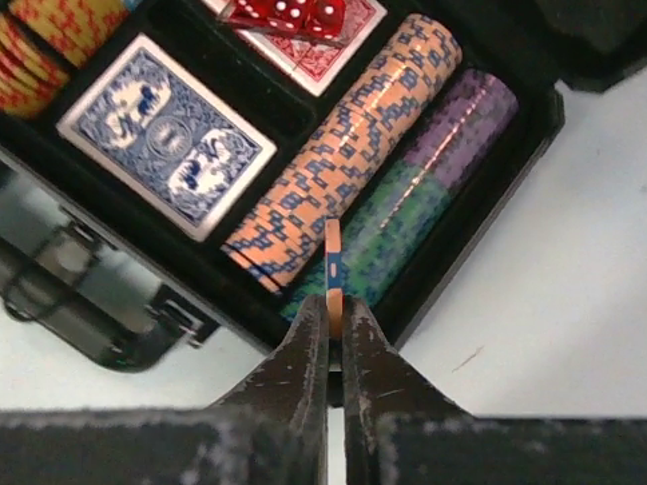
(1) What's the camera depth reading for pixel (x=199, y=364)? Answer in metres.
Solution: 0.328 m
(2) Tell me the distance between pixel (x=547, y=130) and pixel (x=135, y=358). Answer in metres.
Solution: 0.255 m
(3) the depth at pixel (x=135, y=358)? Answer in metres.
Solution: 0.297 m
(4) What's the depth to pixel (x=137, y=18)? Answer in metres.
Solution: 0.295 m
